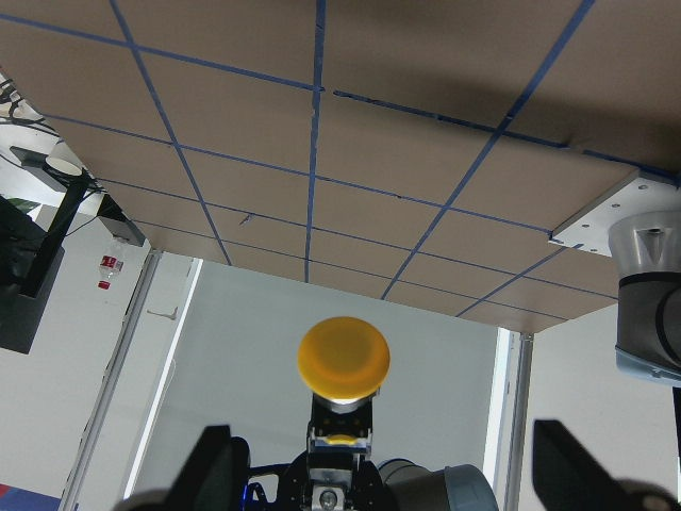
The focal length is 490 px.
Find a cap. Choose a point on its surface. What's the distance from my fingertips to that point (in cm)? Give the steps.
Where the fingertips would meet: pixel (379, 433), depth ≈ 16.0 cm
Cap: pixel (344, 353), depth ≈ 21.3 cm
Forward = object depth − fingertip depth = 21.3 − 16.0 = 5.3 cm
Right of the fingertips ≈ -1.1 cm
Down from the fingertips ≈ -1.5 cm
Distance = √(forward² + right² + down²) = √(5.3² + (-1.1)² + (-1.5)²) = 5.6 cm
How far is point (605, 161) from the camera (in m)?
0.648
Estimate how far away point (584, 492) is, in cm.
11.3
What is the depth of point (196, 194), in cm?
105.3
